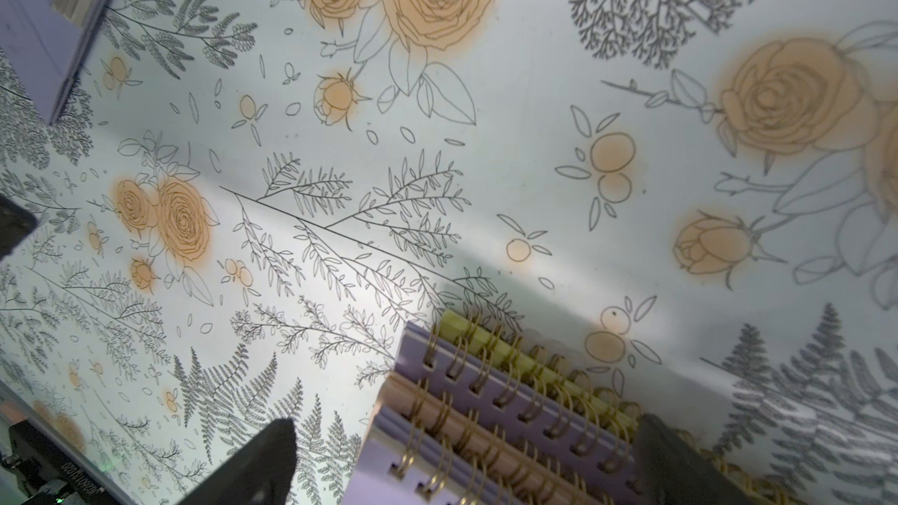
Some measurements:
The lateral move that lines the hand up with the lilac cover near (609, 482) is 4.4 cm to the right.
